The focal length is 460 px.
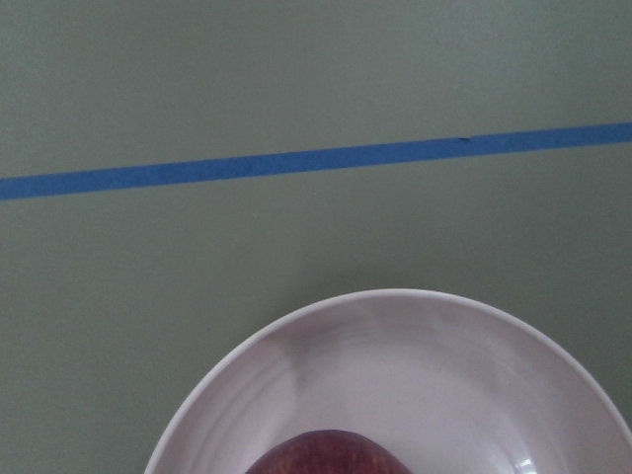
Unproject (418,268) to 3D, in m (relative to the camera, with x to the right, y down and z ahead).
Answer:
(0.044, 0.013, 0.198)

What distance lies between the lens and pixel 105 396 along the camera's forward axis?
0.603 feet

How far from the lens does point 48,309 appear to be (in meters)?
0.187

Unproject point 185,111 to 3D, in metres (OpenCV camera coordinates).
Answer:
(-0.057, -0.056, 0.201)

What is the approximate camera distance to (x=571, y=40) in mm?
218

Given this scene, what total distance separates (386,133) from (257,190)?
63mm

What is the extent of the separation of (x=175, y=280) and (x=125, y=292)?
0.021 m

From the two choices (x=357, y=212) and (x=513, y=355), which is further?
(x=357, y=212)

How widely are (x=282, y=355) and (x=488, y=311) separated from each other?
0.261 ft

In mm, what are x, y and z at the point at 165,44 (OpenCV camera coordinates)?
(-67, -87, 205)

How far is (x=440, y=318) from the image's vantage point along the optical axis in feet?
0.583

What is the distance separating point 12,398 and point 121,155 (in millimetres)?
107

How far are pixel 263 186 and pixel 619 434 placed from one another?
0.170m

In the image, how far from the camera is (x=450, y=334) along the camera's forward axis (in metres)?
0.180

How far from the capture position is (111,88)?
0.658 ft

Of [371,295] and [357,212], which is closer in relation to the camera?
[371,295]

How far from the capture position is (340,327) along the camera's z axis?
0.586 feet

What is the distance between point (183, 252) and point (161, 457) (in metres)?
0.078

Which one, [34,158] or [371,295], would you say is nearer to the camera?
[371,295]

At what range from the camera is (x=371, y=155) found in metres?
0.203

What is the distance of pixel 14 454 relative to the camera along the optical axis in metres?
0.179
